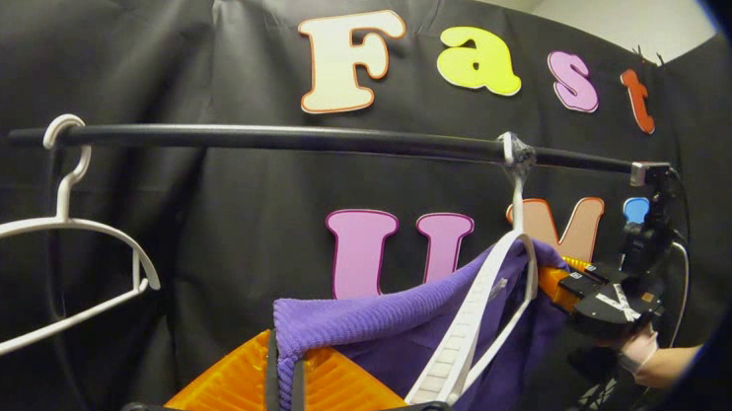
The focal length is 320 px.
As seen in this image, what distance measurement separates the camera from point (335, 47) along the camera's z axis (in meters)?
0.64

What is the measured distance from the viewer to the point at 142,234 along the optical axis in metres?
0.43

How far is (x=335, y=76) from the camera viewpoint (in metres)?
0.64

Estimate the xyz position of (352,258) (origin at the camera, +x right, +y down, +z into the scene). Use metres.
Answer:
(-0.024, 0.122, 0.630)

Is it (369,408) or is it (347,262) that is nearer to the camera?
(369,408)

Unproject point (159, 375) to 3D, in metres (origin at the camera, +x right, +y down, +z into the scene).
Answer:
(-0.405, 0.434, 0.476)

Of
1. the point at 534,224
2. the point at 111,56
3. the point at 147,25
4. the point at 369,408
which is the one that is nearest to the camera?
the point at 369,408

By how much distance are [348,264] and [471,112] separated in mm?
463

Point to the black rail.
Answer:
[325,142]

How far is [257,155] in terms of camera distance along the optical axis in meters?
0.61

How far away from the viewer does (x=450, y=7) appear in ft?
2.28

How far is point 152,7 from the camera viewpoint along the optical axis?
1.236ft

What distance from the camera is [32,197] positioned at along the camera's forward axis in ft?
0.68

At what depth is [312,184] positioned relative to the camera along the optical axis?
625 mm

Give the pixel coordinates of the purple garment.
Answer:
[385, 320]

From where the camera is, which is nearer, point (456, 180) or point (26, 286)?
point (26, 286)

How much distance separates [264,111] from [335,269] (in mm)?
405

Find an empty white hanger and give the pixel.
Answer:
(19, 285)

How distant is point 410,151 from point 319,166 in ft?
1.42

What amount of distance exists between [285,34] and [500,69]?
0.55 metres
